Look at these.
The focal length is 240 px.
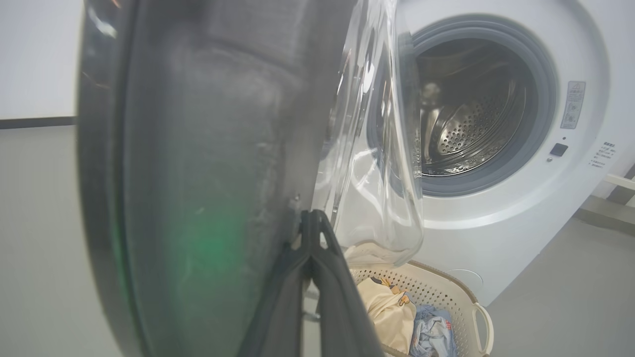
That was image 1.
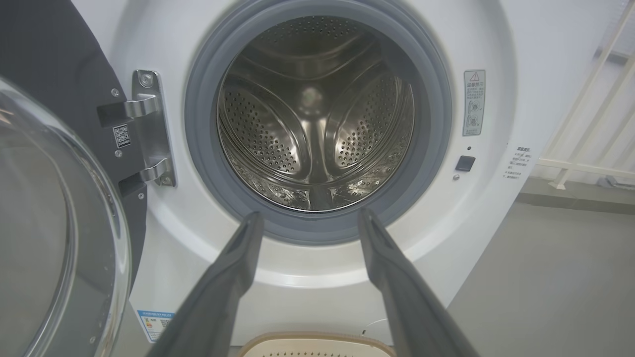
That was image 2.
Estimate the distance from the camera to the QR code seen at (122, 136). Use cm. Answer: Approx. 23.4 centimetres
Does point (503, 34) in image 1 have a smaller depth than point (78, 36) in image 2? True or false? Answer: False
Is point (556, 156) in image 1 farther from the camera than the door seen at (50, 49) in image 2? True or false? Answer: True
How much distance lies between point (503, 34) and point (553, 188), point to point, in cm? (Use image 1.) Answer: Approx. 30.9 centimetres
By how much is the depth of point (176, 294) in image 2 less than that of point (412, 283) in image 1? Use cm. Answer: 21.1 centimetres
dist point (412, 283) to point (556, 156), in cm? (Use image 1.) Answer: Approx. 40.4 centimetres
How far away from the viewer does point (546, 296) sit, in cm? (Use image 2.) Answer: Approx. 75.6 centimetres
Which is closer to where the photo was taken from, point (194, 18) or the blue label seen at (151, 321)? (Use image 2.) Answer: Point (194, 18)
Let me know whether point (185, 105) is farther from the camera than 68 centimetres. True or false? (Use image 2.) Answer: False
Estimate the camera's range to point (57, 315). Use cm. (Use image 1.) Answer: Approx. 48.6 centimetres
